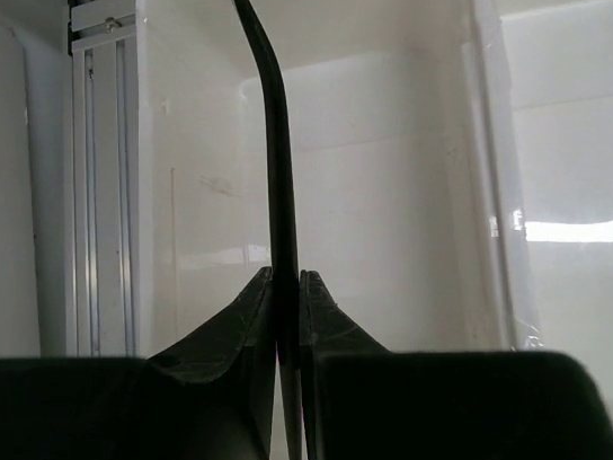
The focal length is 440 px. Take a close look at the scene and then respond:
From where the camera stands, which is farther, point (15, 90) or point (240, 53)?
point (15, 90)

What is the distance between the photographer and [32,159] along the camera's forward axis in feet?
1.281

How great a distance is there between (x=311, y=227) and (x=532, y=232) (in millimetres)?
116

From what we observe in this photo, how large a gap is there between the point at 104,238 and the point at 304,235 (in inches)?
6.30

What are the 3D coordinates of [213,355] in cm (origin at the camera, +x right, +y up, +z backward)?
(-1.6, -2.2, -7.7)

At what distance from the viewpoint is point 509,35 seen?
23.5 centimetres

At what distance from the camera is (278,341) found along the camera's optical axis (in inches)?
4.87

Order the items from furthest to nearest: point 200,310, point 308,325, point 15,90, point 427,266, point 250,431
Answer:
point 15,90
point 427,266
point 200,310
point 308,325
point 250,431

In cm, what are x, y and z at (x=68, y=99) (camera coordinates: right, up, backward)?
(-18.7, 10.2, -34.3)

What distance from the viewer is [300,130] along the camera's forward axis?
26.4cm

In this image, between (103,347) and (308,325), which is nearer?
(308,325)

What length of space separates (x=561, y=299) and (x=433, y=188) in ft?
0.273

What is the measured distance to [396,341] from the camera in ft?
0.770

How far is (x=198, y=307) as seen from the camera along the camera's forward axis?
0.691 ft

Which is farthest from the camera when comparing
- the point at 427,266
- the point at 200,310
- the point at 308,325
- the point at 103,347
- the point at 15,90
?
the point at 15,90

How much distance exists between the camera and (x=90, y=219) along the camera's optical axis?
32.6 cm

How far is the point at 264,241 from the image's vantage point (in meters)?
0.261

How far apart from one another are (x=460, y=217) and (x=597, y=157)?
7.2 centimetres

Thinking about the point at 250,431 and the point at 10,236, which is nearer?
the point at 250,431

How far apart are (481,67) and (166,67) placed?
14.1 centimetres

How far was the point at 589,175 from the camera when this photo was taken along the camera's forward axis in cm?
21.8

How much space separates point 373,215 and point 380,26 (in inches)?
4.01

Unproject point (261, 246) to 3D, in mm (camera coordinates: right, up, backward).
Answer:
(-26, -10, -261)
